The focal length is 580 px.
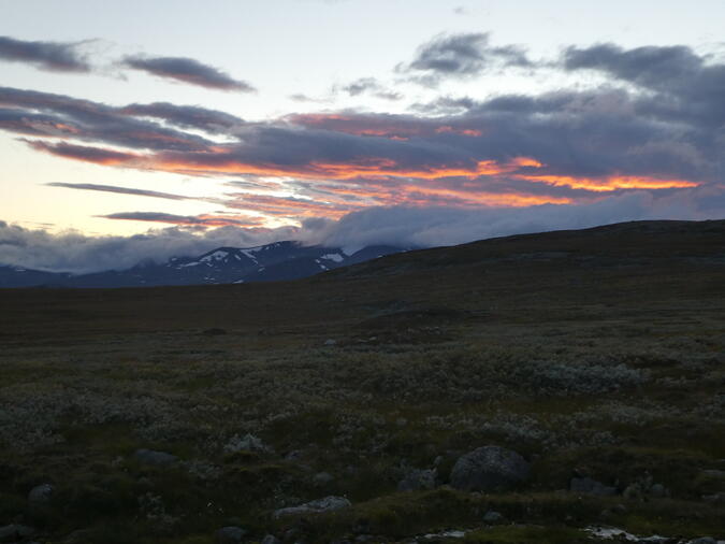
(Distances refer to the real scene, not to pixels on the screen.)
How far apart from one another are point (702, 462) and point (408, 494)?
417 inches

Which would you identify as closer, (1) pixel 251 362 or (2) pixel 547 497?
(2) pixel 547 497

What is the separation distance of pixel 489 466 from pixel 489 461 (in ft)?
0.71

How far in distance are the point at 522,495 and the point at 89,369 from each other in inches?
1472

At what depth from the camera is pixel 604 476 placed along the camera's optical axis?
20594 mm

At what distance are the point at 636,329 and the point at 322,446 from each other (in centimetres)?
4418

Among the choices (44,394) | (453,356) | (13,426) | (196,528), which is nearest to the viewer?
(196,528)

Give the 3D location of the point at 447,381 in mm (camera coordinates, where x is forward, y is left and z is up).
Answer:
(34938, -5114, -6570)

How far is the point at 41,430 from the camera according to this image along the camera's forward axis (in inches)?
1033

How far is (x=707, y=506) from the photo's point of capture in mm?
17500

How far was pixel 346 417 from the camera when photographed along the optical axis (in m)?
28.1

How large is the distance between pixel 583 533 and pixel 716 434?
11117mm

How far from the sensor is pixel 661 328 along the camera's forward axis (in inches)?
2307

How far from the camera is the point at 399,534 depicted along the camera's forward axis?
56.8ft

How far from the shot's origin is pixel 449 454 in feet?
77.2

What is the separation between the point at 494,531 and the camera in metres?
16.2

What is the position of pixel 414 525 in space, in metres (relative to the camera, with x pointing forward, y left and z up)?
(17.84, -1.59, -7.79)

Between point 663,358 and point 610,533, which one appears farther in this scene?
point 663,358

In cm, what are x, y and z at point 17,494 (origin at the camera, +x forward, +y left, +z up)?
(2070, 1231, -792)

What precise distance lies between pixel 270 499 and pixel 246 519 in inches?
62.7

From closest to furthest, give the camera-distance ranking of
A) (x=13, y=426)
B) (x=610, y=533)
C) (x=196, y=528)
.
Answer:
(x=610, y=533), (x=196, y=528), (x=13, y=426)

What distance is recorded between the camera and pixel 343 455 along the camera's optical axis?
24656 millimetres
